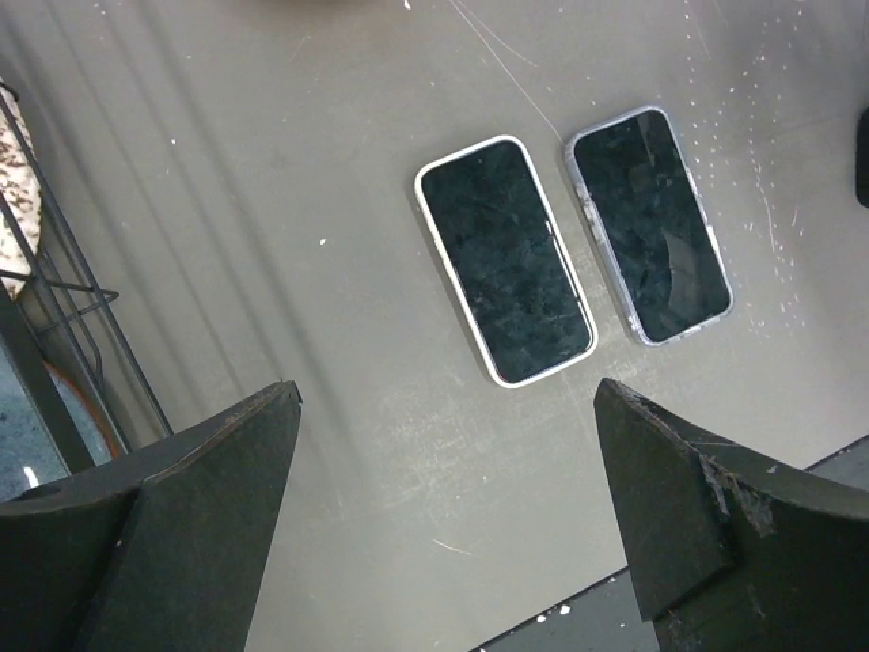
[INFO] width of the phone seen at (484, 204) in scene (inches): 3.0
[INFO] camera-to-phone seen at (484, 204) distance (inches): 13.1
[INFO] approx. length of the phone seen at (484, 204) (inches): 6.0
